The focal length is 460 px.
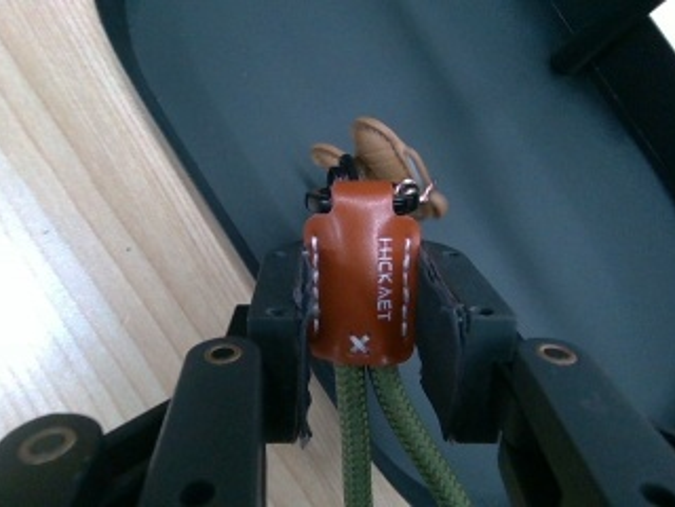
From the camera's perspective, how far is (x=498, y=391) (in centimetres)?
7.3

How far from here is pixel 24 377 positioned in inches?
6.36

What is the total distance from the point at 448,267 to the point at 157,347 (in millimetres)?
120

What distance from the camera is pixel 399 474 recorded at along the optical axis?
16.3 cm

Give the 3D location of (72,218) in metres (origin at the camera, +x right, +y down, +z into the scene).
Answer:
(-0.098, -0.013, 0.166)

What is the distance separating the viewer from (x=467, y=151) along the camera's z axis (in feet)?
0.58

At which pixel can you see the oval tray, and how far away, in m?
(532, 212), 0.176 m

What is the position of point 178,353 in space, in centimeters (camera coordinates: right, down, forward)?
(-5.8, 3.7, 16.5)

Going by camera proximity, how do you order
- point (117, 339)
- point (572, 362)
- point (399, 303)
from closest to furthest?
point (572, 362)
point (399, 303)
point (117, 339)

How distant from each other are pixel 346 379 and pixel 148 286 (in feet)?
0.34

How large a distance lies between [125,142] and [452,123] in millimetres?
124

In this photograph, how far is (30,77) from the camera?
16.9cm

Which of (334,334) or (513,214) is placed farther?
(513,214)

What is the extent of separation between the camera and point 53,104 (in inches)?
6.64

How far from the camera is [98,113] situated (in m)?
0.17

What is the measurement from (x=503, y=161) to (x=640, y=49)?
5.7 centimetres

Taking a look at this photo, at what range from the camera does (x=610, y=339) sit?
0.17 meters

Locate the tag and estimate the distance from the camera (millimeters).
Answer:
(361, 277), 90 millimeters

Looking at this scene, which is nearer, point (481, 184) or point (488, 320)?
point (488, 320)
